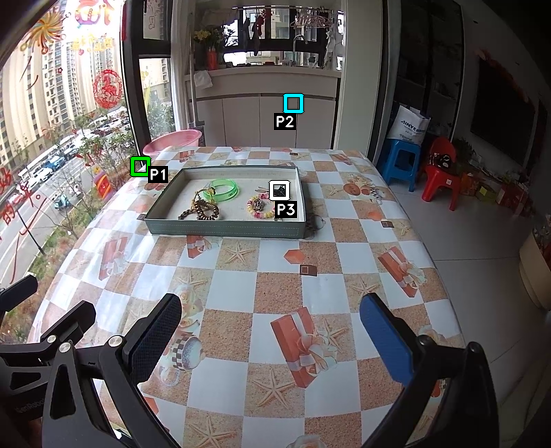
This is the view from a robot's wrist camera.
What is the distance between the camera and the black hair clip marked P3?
The black hair clip marked P3 sits about 433 mm away.

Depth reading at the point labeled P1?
It's about 1241 mm away.

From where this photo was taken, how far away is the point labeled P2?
1370 mm, roughly.

